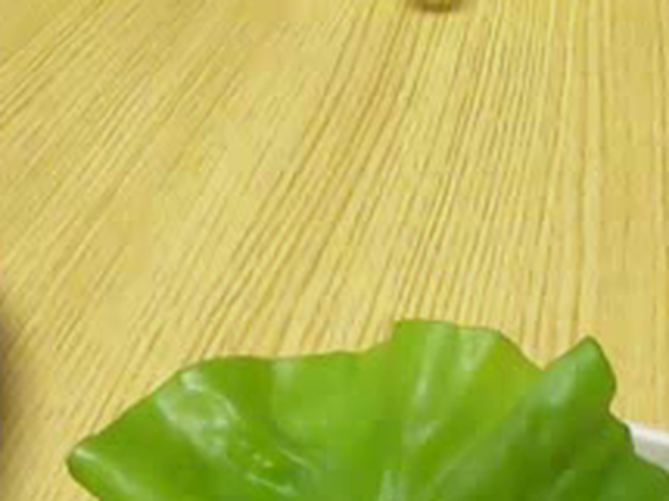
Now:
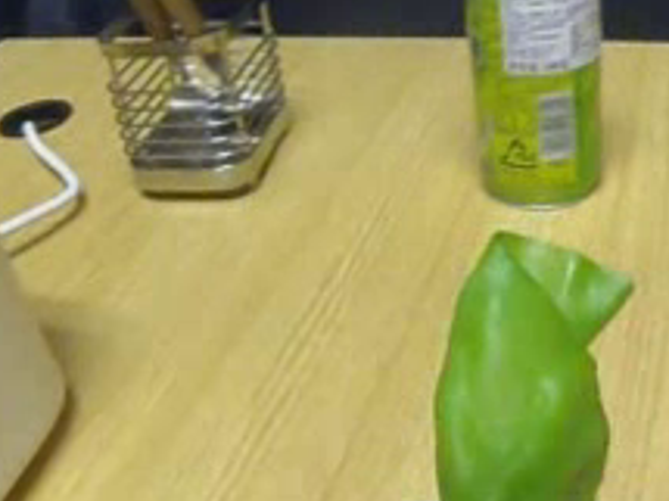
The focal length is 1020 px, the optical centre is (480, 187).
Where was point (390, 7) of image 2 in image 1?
out of view
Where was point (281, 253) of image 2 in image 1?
out of view
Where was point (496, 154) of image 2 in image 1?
out of view
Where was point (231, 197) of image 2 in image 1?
out of view
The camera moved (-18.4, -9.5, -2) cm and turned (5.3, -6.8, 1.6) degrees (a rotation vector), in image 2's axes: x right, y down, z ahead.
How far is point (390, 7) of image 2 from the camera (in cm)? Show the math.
Match in image 1: out of view, so can't triangulate
Depth by eye ≈ 81.8 cm
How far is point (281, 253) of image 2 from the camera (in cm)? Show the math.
Match in image 1: out of view, so can't triangulate
Depth by eye ≈ 48.3 cm
